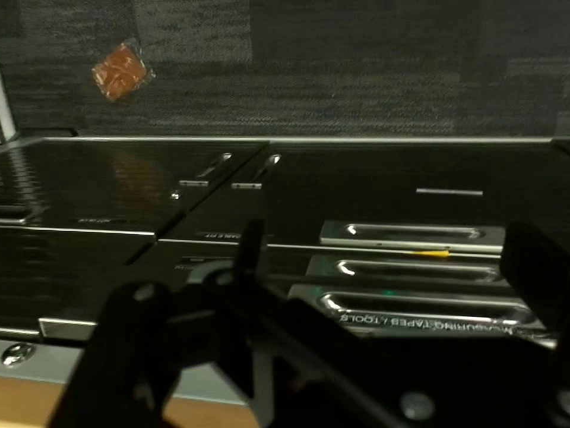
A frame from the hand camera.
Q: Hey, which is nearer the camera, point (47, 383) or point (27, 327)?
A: point (47, 383)
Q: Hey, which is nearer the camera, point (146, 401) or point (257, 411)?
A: point (146, 401)
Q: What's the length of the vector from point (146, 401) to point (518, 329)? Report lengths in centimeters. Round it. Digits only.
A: 33
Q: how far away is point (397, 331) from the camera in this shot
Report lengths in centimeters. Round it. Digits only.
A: 34
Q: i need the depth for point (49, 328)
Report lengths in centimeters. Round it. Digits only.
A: 37
